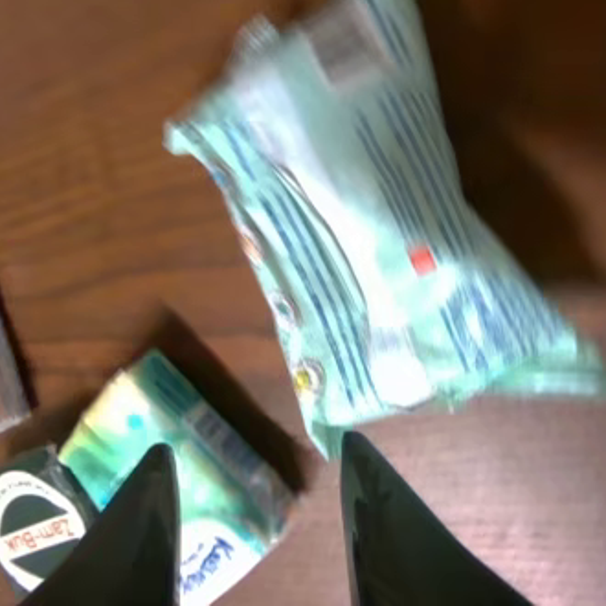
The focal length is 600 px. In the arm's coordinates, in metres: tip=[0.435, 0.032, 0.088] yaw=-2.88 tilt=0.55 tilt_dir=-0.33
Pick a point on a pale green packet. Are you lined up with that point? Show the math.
Pale green packet: at (419, 322)
Where the gripper would land: (354, 386)
Offset right in the picture ≈ 0.014 m
Offset up in the picture ≈ 0.018 m
Picture right, in the arm's axes = (cos(yaw), sin(yaw)) = (cos(-2.88), sin(-2.88)) = (-0.966, -0.259)
Picture up, in the arm's axes = (-sin(yaw), cos(yaw)) = (0.259, -0.966)
Move = offset right × picture right + offset up × picture up = 0.014 × (-0.966, -0.259) + 0.018 × (0.259, -0.966) = (-0.009, -0.021) m
New position = tip + move = (0.435, 0.032) + (-0.009, -0.021) = (0.426, 0.011) m
Length of the move = √((-0.009)² + (-0.021)²) = 0.023 m
Lined up (within 0.02 m)? 0.023 ≥ 0.02, so no
